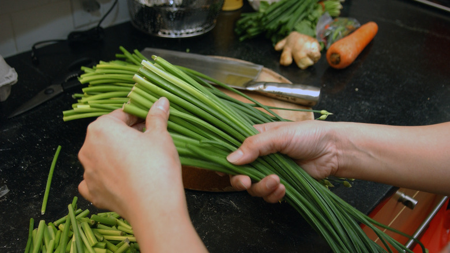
[request] what depth is the scissors at
A: 74cm
B: 43cm
[reply] A: 74cm
[request] which is deeper the carrot @ (x=351, y=45) or the green stalk bundle @ (x=225, y=131)
A: the green stalk bundle
B: the carrot
[reply] B: the carrot
[request] Which has more distance from the camera: the knife @ (x=239, y=75) or the green onion @ (x=49, y=180)?
A: the knife
B: the green onion
[reply] A: the knife
[request] Which of the spot at pixel (x=172, y=121) and the spot at pixel (x=295, y=26) is at the front, depth-wise?
A: the spot at pixel (x=295, y=26)
B: the spot at pixel (x=172, y=121)
[reply] B: the spot at pixel (x=172, y=121)
